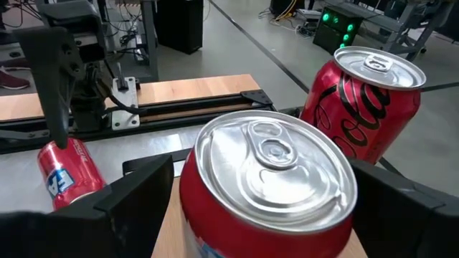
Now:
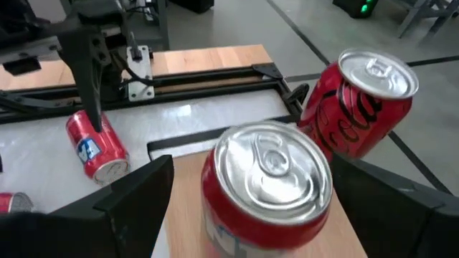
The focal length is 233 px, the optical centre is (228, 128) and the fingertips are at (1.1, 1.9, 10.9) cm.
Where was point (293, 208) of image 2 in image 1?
[307, 211]
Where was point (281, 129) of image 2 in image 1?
[279, 119]
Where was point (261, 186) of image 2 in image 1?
[260, 183]
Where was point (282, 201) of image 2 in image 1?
[290, 202]
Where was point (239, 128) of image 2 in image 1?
[226, 119]
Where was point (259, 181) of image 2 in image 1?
[256, 177]
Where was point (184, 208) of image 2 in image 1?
[167, 247]
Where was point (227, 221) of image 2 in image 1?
[215, 237]
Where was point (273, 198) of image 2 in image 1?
[278, 198]
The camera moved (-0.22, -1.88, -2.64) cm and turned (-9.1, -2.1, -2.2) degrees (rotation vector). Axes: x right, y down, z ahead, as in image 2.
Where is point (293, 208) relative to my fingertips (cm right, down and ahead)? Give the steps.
Same point in image 1: (307, 211)
Lens distortion: small
Without the rotation = (307, 211) rotated by (9.1, 2.1, 2.2) degrees = (311, 175)
Parallax in y = 175 - 208 = -33 px
Pixels from centre = 175 - 128 = 47 px
Depth = (focal length · move down - pixels from centre · move ahead) / parallax = (233 · (-1.88) - 47 · (-2.64)) / (-33) = (-438.04 - (-124.08)) / (-33) = -313.96 / (-33) = 9.5 cm
Right of the camera = (x - centre x) · depth / focal length = (293 - 228) · 9.5 / 233 = 2.7 cm
Down from the camera = (y - centre y) · depth / focal length = (208 - 128) · 9.5 / 233 = 3.3 cm
Offset = (right, down, depth) - fingertips = (2.7, 3.3, 9.5) - (1.1, 1.9, 10.9) = (1.6, 1.4, -1.4) cm
Would closing now pinch that exact spot? yes
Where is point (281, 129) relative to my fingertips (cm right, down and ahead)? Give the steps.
Same point in image 1: (279, 119)
Lens distortion: small
Without the rotation = (279, 119) rotated by (9.1, 2.1, 2.2) degrees = (290, 83)
Parallax in y = 83 - 129 = -46 px
Pixels from centre = 83 - 128 = -45 px
Depth = (focal length · move down - pixels from centre · move ahead) / parallax = (233 · (-1.88) - (-45) · (-2.64)) / (-46) = (-438.04 - 118.8) / (-46) = -556.84 / (-46) = 12.1 cm
Right of the camera = (x - centre x) · depth / focal length = (281 - 228) · 12.1 / 233 = 2.8 cm
Down from the camera = (y - centre y) · depth / focal length = (129 - 128) · 12.1 / 233 = 0.1 cm
Offset = (right, down, depth) - fingertips = (2.8, 0.1, 12.1) - (1.1, 1.9, 10.9) = (1.7, -1.8, 1.2) cm
Would closing now pinch that exact spot? no
